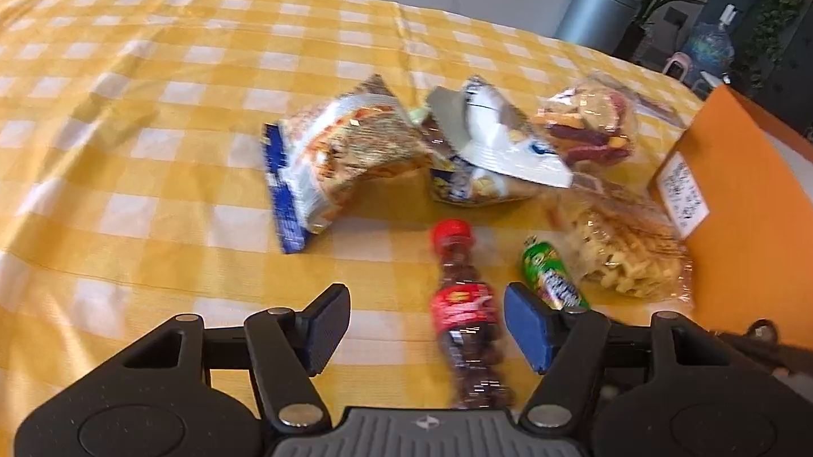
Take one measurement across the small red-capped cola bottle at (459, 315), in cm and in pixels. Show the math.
Physical size ~ 2.8 cm
Endpoints: (432, 320), (494, 309)
Apparent size = sqrt((494 - 432)**2 + (320 - 309)**2) = 63 px
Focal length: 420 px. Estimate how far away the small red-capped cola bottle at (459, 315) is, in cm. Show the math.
Depth = focal length * physical size / apparent size = 420 * 2.8 / 63 = 18.7 cm
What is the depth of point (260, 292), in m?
0.178
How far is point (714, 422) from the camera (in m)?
0.050
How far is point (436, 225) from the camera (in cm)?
23.7
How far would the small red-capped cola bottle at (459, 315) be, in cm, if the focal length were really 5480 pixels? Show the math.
Depth = focal length * physical size / apparent size = 5480 * 2.8 / 63 = 243.6 cm
